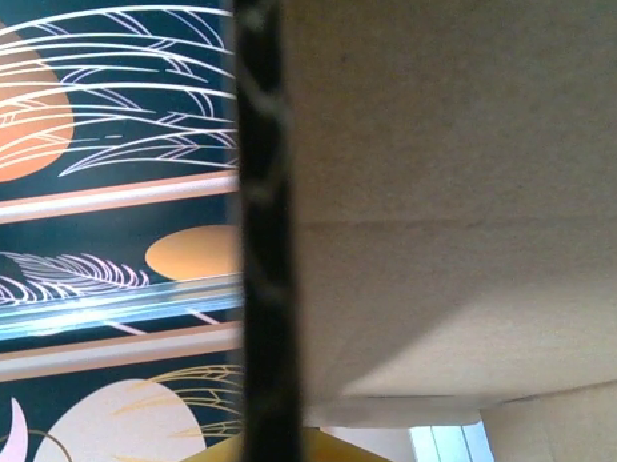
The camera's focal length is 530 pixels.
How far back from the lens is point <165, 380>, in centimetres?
It's 75.8 centimetres away.
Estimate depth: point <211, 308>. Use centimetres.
Close to 81.4 centimetres.
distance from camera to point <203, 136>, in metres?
About 0.532 metres from the camera.
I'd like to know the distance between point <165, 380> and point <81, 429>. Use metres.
The distance is about 0.138 metres.
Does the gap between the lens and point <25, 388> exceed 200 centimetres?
nope
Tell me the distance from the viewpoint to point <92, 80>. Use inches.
I'd say 17.6 inches.
